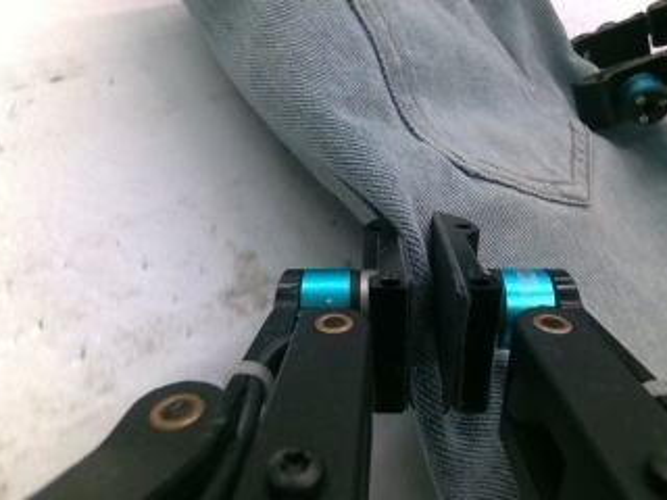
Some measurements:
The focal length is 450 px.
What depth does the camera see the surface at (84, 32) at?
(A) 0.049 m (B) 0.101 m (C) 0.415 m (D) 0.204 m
D
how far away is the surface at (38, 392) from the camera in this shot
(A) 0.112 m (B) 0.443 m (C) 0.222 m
A
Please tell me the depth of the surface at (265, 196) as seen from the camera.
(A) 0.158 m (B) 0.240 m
A
